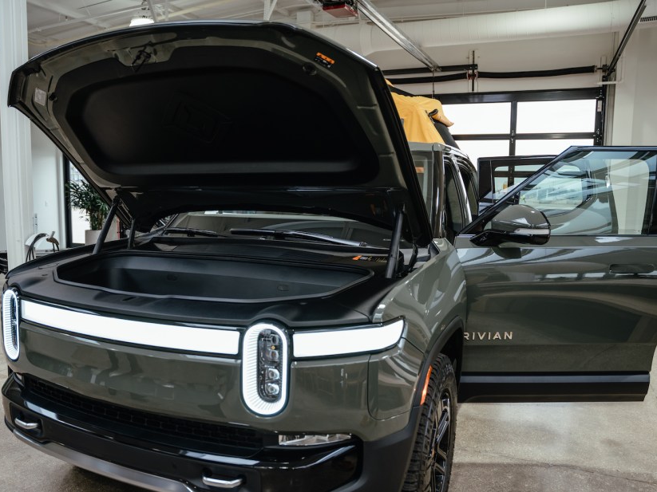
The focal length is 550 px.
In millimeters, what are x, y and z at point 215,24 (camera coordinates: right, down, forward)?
(-285, -559, 1389)

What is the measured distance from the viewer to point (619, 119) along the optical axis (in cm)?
862

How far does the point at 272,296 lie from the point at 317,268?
0.98ft

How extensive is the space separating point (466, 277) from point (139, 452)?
1341 mm

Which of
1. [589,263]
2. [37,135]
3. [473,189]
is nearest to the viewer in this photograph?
[589,263]

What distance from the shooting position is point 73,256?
2.11 meters

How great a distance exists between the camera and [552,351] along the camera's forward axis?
221 centimetres

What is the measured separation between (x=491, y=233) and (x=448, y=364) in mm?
607

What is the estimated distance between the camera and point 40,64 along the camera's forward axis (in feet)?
5.55

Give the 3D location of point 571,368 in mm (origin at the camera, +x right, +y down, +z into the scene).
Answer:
(977, 493, 2219)

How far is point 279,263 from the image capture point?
70.9 inches

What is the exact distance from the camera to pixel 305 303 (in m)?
1.36

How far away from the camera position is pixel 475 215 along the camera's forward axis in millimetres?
2929

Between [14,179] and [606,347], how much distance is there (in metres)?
4.81

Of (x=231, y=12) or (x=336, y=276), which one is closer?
(x=336, y=276)

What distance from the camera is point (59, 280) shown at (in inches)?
67.3

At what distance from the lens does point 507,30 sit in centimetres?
766

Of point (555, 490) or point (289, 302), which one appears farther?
point (555, 490)

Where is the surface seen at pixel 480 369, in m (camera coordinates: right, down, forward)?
(0.62, 0.50, 2.23)

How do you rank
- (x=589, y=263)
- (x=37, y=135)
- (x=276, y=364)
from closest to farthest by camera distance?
(x=276, y=364)
(x=589, y=263)
(x=37, y=135)

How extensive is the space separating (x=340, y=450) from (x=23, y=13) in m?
5.09

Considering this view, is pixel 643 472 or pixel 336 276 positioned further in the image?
pixel 643 472

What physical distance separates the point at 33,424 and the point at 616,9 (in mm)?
7749
